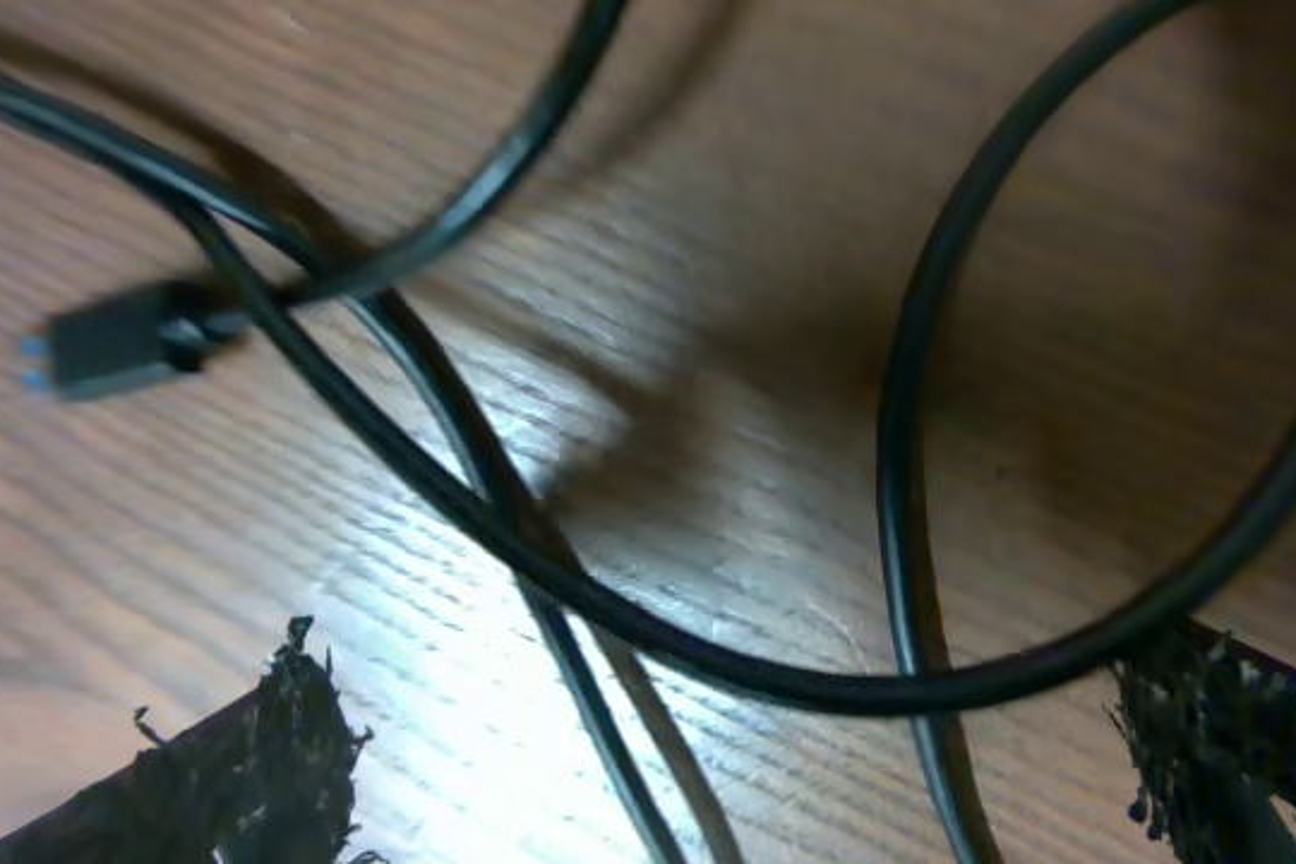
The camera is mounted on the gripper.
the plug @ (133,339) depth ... 12.3 cm
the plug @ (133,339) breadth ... 1.5 cm
